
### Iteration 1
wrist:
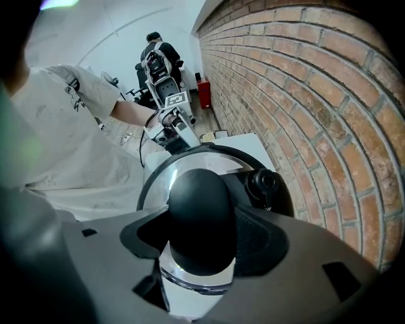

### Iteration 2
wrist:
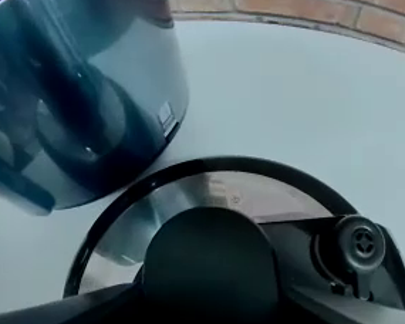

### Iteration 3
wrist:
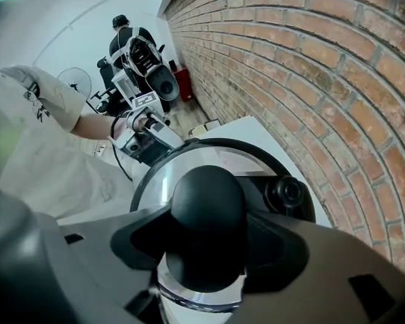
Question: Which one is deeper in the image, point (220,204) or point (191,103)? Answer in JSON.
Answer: {"result": "point (191,103)"}

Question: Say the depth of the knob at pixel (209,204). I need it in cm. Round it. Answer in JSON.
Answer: {"result_cm": 9}

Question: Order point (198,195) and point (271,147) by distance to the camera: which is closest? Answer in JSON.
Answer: {"result": "point (198,195)"}

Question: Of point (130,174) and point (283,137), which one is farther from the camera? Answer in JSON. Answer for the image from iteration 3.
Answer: {"result": "point (130,174)"}

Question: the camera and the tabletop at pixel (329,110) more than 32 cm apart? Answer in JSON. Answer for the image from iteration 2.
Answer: {"result": false}

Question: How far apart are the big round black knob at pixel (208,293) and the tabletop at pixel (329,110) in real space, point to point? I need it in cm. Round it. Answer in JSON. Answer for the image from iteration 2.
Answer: {"result_cm": 26}

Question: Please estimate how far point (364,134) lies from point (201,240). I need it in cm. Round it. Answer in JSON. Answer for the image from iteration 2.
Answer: {"result_cm": 25}

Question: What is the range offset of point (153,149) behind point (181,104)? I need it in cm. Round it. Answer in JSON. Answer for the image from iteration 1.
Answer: {"result_cm": 125}

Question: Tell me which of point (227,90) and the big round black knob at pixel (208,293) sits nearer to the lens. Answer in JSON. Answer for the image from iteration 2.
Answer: {"result": "big round black knob at pixel (208,293)"}

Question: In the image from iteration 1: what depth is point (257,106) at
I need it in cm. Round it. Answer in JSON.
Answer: {"result_cm": 40}

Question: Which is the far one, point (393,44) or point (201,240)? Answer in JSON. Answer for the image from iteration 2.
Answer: {"result": "point (393,44)"}

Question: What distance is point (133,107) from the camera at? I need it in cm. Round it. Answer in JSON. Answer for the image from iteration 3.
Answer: {"result_cm": 21}

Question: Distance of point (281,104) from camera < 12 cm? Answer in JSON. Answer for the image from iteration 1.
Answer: {"result": false}

